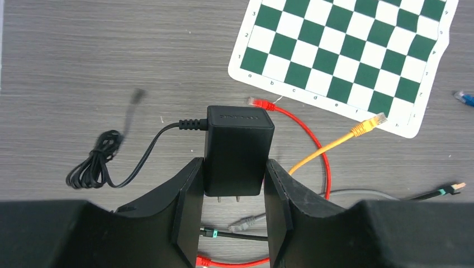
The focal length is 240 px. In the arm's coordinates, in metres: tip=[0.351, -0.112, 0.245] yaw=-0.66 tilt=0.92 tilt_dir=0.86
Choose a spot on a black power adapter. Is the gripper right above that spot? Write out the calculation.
Black power adapter: at (237, 145)
Going straight down, the gripper lands at: (231, 164)
Offset right in the image ≈ 0.002 m
Offset up in the image ≈ 0.012 m
Image right, in the arm's axes = (cos(yaw), sin(yaw)) = (cos(-0.66), sin(-0.66)) = (0.790, -0.613)
Image up, in the arm's axes = (-sin(yaw), cos(yaw)) = (0.613, 0.790)
Move = offset right × image right + offset up × image up = 0.002 × (0.790, -0.613) + 0.012 × (0.613, 0.790) = (0.009, 0.008) m
Goal = tip + move = (0.351, -0.112) + (0.009, 0.008) = (0.360, -0.104) m
Length of the move = √(0.009² + 0.008²) = 0.012 m
Lined up (within 0.02 m)? 0.012 < 0.02, so yes
